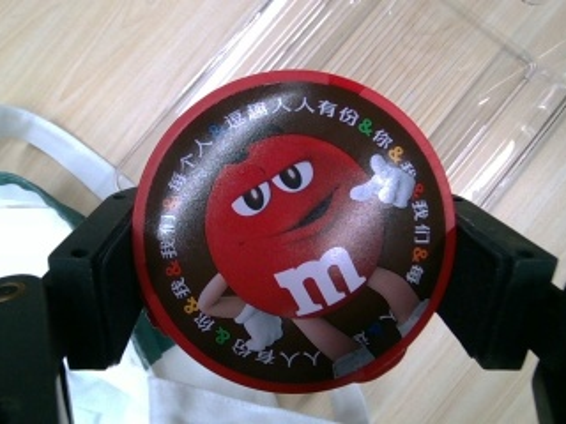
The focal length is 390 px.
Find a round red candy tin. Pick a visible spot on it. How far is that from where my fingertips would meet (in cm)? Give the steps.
Where the fingertips would meet: at (291, 237), depth ~ 11.4 cm
Round red candy tin: at (296, 227), depth ~ 7.7 cm
Ahead = object depth - fingertip depth = 7.7 - 11.4 = -3.7 cm
Right of the fingertips ~ -0.2 cm
Down from the fingertips ~ -0.4 cm
Distance = sqrt(ahead**2 + right**2 + down**2) = sqrt((-3.7)**2 + (-0.2)**2 + (-0.4)**2) = 3.7 cm
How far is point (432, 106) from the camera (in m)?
0.278
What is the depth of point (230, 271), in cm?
7.8
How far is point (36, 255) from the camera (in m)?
0.231
